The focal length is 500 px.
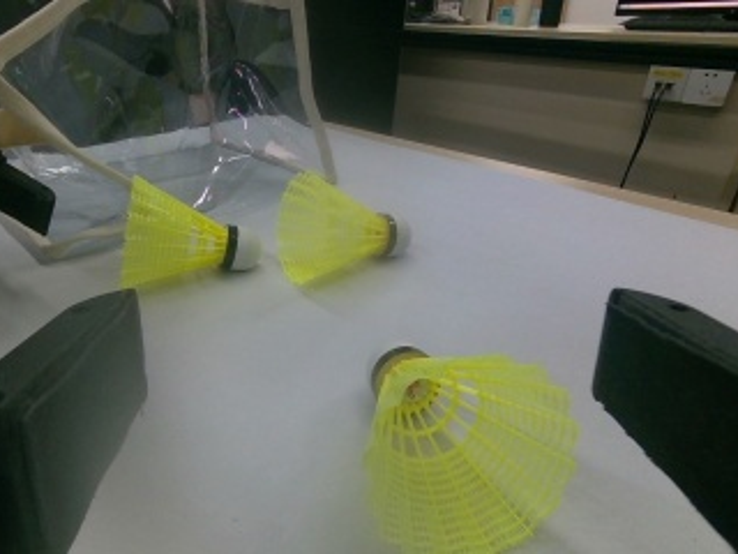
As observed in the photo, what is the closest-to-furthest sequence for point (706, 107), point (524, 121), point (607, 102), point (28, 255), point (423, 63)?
point (28, 255), point (706, 107), point (607, 102), point (524, 121), point (423, 63)

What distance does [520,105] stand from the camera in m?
1.619

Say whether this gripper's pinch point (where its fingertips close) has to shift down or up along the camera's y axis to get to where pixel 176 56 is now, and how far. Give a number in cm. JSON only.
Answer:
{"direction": "up", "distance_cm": 15.9}

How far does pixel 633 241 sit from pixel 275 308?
0.251 m

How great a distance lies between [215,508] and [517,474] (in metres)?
0.099

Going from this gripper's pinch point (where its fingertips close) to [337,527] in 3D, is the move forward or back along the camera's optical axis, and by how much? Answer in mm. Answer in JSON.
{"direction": "forward", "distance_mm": 44}

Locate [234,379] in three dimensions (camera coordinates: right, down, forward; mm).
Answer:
(-59, 45, 215)

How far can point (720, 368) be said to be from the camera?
7.2cm

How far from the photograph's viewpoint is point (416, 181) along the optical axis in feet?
1.500

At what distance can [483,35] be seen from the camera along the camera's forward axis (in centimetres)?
162.1

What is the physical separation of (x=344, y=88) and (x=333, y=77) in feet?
0.179

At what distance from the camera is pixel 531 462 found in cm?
16.7

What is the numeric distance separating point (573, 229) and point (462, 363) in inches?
9.99

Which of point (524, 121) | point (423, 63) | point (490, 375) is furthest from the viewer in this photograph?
point (423, 63)

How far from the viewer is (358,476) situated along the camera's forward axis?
0.173 m

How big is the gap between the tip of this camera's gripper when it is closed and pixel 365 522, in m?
0.085

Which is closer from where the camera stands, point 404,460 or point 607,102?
point 404,460

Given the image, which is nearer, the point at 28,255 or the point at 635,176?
the point at 28,255

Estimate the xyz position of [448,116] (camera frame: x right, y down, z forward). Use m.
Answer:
(0.277, -0.566, 1.801)

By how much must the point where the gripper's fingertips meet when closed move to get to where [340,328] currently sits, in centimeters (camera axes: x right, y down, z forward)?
(-1.4, 2.0, 13.9)

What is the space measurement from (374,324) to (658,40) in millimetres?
1419

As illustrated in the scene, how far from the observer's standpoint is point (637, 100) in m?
1.406

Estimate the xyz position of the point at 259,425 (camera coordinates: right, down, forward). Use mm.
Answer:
(-43, 58, 191)

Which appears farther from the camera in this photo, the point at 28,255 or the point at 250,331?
the point at 28,255

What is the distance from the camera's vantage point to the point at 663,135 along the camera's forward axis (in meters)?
1.400

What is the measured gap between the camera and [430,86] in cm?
180.8

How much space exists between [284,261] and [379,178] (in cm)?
19.0
